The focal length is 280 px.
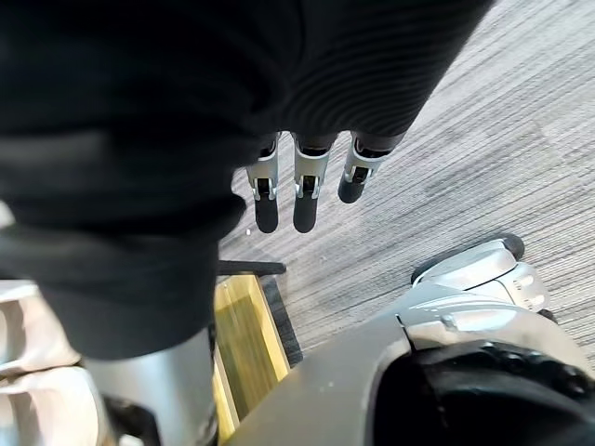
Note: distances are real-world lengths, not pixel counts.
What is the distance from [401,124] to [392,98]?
0.069 ft

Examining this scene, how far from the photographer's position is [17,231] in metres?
0.04

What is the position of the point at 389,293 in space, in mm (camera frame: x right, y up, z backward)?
(189, -111, -530)

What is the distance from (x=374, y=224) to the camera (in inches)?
21.66

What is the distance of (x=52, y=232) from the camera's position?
4.3 centimetres

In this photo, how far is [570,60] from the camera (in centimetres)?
39.3

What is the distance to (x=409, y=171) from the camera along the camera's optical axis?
516mm

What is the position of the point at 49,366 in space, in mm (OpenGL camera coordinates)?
(-231, -127, -266)

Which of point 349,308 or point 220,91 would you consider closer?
point 220,91

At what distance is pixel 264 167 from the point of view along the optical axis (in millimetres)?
123

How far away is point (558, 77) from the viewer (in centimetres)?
40.1

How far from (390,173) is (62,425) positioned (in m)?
0.57

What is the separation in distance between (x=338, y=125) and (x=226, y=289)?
57.8 centimetres

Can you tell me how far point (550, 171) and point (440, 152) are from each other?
15.5cm

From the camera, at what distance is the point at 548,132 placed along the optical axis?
407 mm

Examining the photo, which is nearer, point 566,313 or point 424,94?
point 424,94

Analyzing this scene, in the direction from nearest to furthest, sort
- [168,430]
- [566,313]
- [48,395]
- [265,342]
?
[168,430] < [48,395] < [566,313] < [265,342]

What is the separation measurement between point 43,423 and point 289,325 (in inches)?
17.77

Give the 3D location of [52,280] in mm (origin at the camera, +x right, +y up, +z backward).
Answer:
(-39, -7, -45)

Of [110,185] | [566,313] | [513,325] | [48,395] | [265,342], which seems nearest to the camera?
[110,185]

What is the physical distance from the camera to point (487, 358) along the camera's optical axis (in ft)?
0.28

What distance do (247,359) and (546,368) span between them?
0.56 m

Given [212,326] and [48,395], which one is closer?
[212,326]
